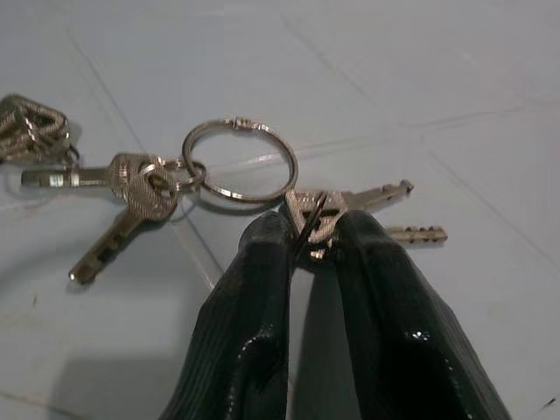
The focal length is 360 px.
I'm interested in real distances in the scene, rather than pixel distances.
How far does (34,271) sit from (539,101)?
9.56 inches

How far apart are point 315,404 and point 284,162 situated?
7.4 cm

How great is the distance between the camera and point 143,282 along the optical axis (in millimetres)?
100

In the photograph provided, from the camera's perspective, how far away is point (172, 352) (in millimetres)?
89

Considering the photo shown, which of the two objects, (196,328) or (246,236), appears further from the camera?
(246,236)

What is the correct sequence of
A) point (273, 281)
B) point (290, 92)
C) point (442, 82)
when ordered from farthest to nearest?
1. point (442, 82)
2. point (290, 92)
3. point (273, 281)

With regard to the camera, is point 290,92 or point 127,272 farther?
point 290,92

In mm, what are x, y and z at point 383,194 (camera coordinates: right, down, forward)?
(36, -4, 122)

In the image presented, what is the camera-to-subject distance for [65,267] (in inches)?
3.57

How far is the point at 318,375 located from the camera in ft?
0.285

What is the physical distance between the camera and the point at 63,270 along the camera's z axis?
0.090 meters

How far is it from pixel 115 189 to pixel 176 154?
0.021m

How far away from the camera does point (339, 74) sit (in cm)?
17.2

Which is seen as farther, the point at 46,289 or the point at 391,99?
the point at 391,99

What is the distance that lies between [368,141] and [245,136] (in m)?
0.049

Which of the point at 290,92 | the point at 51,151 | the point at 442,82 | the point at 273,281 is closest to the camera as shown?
the point at 273,281

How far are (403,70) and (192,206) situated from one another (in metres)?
0.138

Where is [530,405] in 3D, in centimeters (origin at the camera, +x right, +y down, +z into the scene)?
(6.1, 4.8, 8.6)

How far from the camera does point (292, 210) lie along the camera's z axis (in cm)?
11.7

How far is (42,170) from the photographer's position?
11.5 centimetres

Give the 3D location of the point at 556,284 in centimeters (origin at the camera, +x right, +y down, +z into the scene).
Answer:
(9.0, 2.5, 11.3)

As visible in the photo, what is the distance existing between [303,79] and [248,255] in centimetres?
10.9

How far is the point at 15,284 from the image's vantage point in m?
0.087
